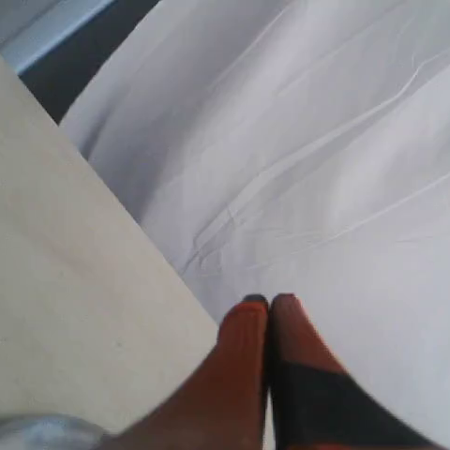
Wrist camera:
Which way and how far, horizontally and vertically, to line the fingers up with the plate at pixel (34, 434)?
left by 0.156 m, then down by 0.180 m
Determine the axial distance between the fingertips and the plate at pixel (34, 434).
0.135 m
